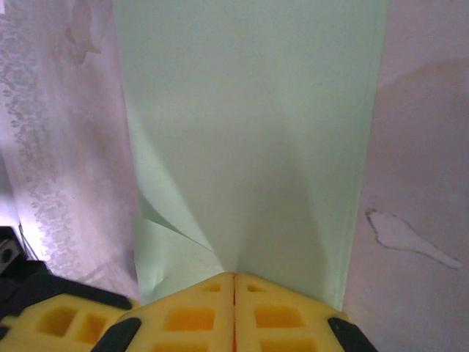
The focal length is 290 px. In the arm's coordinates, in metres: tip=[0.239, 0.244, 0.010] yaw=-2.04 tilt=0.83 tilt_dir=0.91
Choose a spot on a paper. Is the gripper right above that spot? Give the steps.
Paper: at (250, 93)
Spot straight below the gripper: (240, 285)
Offset right in the picture ≈ 0.004 m
Offset up in the picture ≈ 0.060 m
Picture right, in the arm's axes = (cos(yaw), sin(yaw)) = (cos(-2.04), sin(-2.04)) = (-0.452, -0.892)
Picture up, in the arm's axes = (-sin(yaw), cos(yaw)) = (0.892, -0.452)
Move = offset right · picture right + offset up · picture up = 0.004 · (-0.452, -0.892) + 0.060 · (0.892, -0.452) = (0.052, -0.031) m
Goal = tip + move = (0.239, 0.244) + (0.052, -0.031) = (0.291, 0.213) m
Length of the move = √(0.052² + (-0.031)²) = 0.061 m
Lined up (within 0.02 m)? 0.061 ≥ 0.02, so no
